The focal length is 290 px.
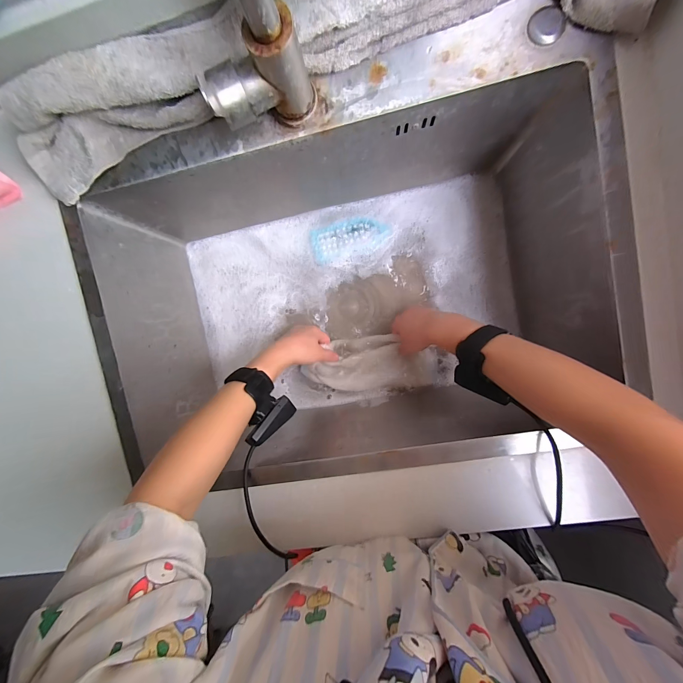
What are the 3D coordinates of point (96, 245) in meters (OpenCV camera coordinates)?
(-0.301, -0.118, 0.353)

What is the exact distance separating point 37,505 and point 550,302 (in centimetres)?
191.4

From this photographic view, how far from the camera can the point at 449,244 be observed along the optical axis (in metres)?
0.467

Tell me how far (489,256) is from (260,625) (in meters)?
0.536

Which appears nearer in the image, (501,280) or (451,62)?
(451,62)

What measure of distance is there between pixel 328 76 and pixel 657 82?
0.296 metres

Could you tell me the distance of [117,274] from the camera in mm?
375

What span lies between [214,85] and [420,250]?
340mm

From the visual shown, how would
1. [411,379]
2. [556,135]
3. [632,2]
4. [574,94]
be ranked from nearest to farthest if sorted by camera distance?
[632,2]
[574,94]
[556,135]
[411,379]

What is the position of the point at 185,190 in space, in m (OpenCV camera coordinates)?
(-0.196, -0.189, 0.360)

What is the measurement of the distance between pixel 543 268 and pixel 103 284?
564 millimetres

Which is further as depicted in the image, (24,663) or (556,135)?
(556,135)

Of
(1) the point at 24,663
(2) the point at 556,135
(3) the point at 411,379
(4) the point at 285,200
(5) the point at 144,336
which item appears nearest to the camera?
(1) the point at 24,663

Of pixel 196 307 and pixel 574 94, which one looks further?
pixel 196 307

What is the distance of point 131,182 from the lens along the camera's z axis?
328mm

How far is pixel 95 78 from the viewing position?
0.910ft

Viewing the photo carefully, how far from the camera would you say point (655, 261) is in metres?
0.287

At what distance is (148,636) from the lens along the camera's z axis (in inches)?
6.24

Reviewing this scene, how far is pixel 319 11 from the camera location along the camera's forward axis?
0.256 meters

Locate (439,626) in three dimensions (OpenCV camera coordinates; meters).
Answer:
(0.063, 0.184, 0.185)

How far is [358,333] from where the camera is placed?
0.511m

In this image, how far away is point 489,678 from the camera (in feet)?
0.513

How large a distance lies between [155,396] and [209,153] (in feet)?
1.030
